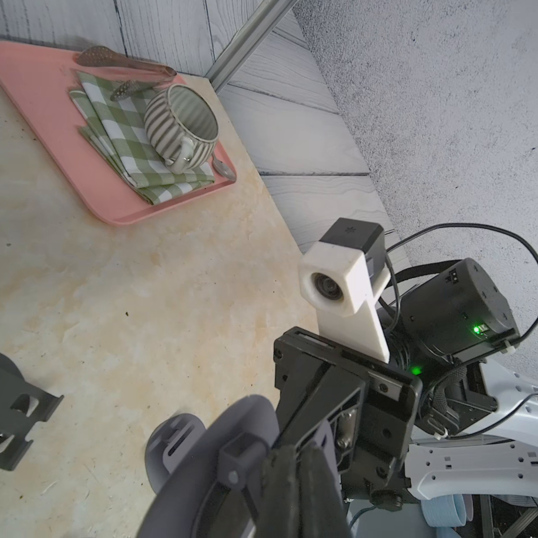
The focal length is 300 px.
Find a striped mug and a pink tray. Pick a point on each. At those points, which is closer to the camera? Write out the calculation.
Striped mug: at (181, 124), depth ~ 41.0 cm
Pink tray: at (35, 71), depth ~ 35.9 cm
Compare the depths: 35.9 < 41.0
Closer to the camera: pink tray
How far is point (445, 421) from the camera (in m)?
0.248
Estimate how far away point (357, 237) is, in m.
0.154
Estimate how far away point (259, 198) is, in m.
0.665
